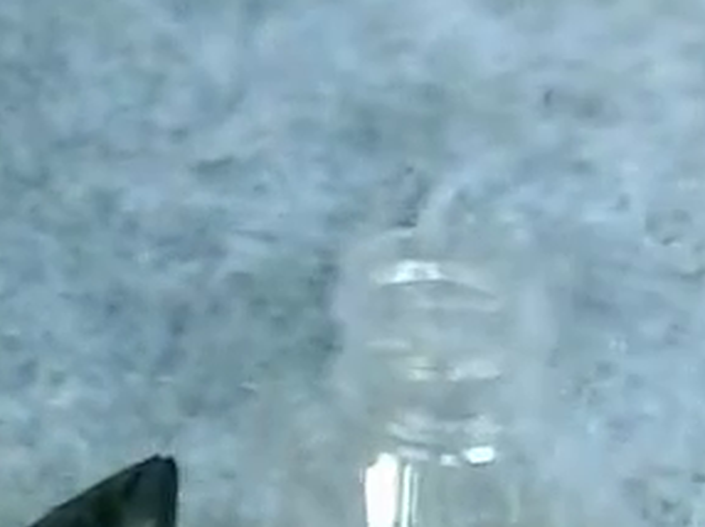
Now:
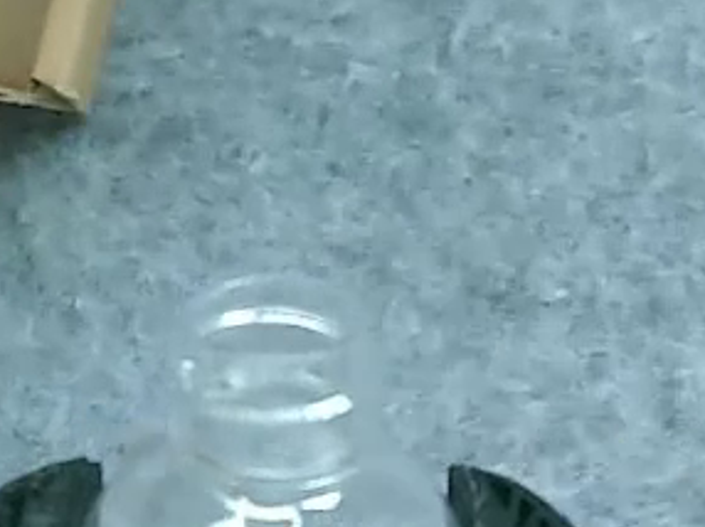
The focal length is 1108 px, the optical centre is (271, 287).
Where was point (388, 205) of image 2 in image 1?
[284, 466]
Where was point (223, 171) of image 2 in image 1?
[3, 399]
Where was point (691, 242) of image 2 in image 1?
out of view
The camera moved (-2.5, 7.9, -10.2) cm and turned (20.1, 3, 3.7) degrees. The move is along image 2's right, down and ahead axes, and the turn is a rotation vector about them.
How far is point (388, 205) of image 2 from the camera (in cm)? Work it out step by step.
In image 1: (284, 466)
Lens distortion: small
Corrected for the turn = (284, 466) rotated by (-20.1, -3, -3.7) degrees = (250, 909)
Disparity in y = 909 − 205 = 704 px
Pixels from centre = 909 − 287 = 622 px
Depth = (focal length × move down − pixels from centre × move ahead) / disparity = (1108 × 7.9 − 622 × (-10.2)) / 704 = (8753.2 − (-6344.4)) / 704 = 15097.6 / 704 = 21.4 cm
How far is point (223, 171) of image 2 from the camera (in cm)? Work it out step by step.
In image 1: (3, 399)
Lens distortion: small
Corrected for the turn = (3, 399) rotated by (-20.1, -3, -3.7) degrees = (-71, 852)
Disparity in y = 852 − 171 = 681 px
Pixels from centre = 852 − 287 = 565 px
Depth = (focal length × move down − pixels from centre × move ahead) / disparity = (1108 × 7.9 − 565 × (-10.2)) / 681 = (8753.2 − (-5763)) / 681 = 14516.2 / 681 = 21.3 cm
